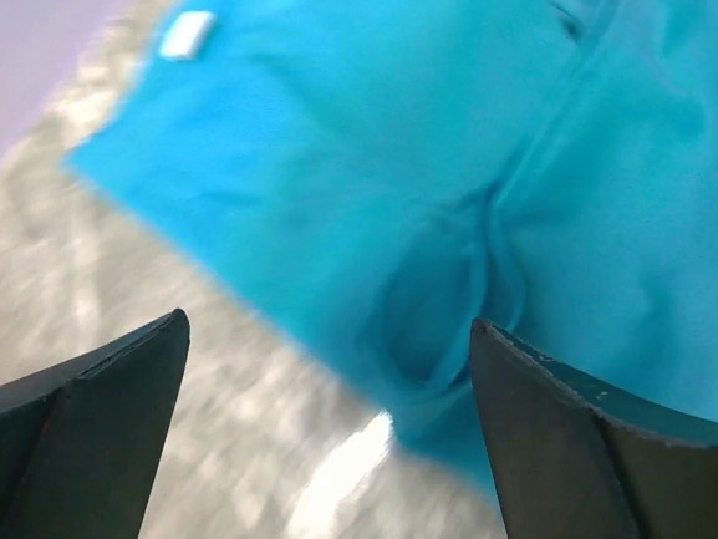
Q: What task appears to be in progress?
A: Possibly handling or folding fabric.
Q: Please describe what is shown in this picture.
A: A wrinkled teal cloth lies on a mottled grey-beige surface, with two dark gripper fingers visible at the lower edge of the view.
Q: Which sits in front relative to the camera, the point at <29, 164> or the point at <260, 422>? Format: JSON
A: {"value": "point at <260, 422>"}
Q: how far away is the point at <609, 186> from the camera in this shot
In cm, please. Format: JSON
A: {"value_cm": 19.5}
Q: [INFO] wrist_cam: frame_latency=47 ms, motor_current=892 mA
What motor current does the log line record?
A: The recorded motor current is 892 mA.
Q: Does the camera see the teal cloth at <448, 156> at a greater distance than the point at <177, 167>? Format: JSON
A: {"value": false}
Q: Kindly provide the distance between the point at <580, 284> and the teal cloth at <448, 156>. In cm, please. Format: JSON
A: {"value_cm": 7.6}
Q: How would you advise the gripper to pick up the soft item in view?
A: Pinch a raised fold or a free edge gently between the fingers, and lift slowly.
